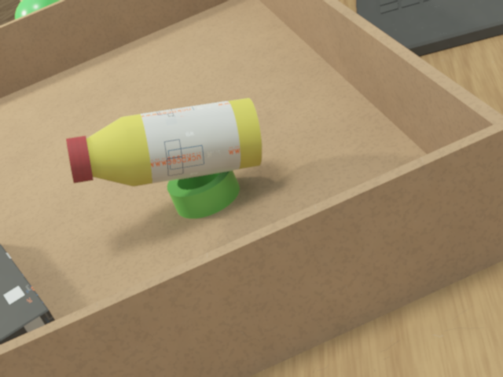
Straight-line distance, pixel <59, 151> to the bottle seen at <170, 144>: 10 inches.
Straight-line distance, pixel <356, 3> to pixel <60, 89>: 13 inches.
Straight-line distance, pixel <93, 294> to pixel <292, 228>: 8 inches.
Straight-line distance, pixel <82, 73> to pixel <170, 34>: 4 inches.
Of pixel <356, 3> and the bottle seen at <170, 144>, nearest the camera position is the bottle seen at <170, 144>.
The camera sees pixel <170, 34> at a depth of 36 inches.
